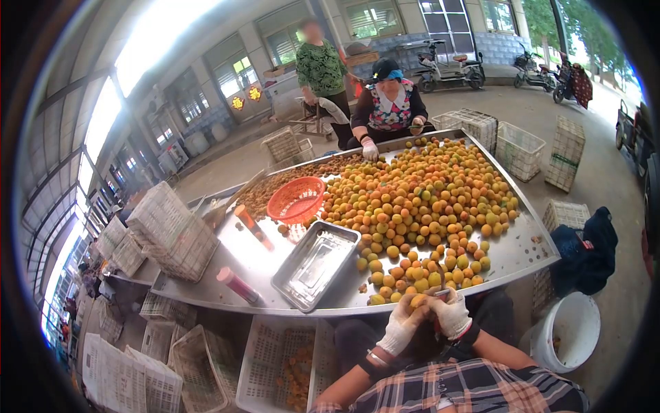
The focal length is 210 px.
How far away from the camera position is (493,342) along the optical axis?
0.863 ft

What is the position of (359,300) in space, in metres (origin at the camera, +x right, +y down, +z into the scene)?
(0.062, 0.311, 0.655)

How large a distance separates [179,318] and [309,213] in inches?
50.60

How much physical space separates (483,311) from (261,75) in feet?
14.84

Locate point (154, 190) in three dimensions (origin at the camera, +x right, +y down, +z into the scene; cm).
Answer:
(-99.5, -9.2, 78.7)

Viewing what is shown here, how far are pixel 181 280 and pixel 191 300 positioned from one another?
0.32 meters

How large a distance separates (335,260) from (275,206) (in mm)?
550

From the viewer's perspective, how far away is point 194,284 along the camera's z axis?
96.8 centimetres

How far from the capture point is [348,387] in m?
0.30

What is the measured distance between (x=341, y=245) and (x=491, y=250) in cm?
57.3

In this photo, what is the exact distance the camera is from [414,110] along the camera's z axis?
1.23 m

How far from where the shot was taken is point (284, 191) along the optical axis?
3.971ft

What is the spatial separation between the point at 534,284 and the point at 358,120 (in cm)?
136.7

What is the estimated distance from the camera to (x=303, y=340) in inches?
36.59

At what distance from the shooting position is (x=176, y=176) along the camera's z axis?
13.647 feet

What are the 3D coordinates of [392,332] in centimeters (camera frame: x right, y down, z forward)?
(10.6, 25.7, 36.8)

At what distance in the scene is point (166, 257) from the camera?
2.687 feet

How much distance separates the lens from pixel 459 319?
12.44 inches
